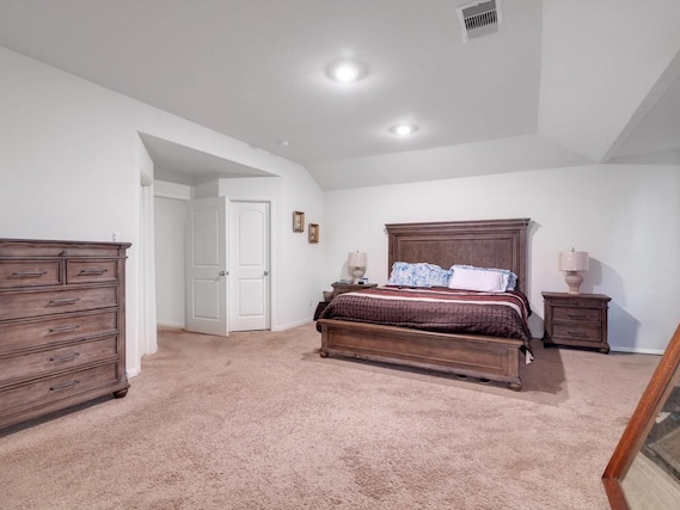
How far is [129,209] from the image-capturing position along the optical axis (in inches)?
117

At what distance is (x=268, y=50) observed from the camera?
2.34 meters

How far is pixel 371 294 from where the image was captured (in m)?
3.83

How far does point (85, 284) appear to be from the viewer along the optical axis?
2.37m

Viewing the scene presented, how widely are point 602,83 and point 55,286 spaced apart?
4.13 metres

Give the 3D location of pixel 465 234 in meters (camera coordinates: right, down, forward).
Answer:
(1.78, -0.29, 4.89)

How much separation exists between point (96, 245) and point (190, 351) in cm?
184

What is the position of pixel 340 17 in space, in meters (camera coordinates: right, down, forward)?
(0.00, -1.41, 2.01)

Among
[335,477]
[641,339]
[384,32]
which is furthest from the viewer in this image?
[641,339]

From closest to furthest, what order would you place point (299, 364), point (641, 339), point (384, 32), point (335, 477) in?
1. point (335, 477)
2. point (384, 32)
3. point (299, 364)
4. point (641, 339)

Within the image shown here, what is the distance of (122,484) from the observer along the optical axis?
161 cm

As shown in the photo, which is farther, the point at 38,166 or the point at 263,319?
the point at 263,319

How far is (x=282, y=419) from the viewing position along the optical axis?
2.27 meters

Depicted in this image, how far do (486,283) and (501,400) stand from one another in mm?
1911

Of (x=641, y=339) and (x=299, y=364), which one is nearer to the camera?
(x=299, y=364)

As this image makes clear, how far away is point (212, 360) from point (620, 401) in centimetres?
357

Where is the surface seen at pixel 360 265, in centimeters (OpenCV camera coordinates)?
(31, 17, 539)

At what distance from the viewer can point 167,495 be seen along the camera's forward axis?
154 cm

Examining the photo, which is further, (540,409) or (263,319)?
(263,319)

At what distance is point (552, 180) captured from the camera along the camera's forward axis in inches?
176

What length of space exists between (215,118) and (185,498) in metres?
3.27

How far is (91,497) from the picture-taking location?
1518mm

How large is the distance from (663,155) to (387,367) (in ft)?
12.8
